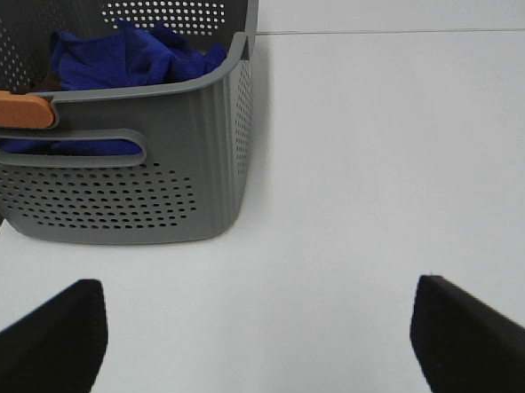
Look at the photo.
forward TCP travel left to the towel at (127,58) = 36.1 centimeters
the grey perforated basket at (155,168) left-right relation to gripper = Left
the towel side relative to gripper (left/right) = Left
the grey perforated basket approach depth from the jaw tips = 22.4 centimeters
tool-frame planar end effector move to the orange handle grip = Left by 15.5 centimeters, then up by 2.3 centimeters
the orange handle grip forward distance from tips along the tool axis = 18.5 centimeters
